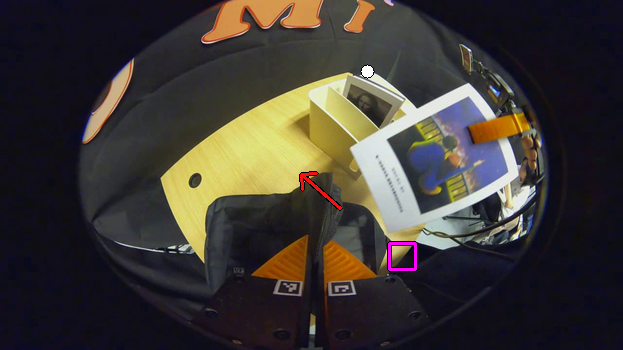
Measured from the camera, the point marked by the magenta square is 365 mm away.
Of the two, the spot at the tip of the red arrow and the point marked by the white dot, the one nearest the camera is the spot at the tip of the red arrow.
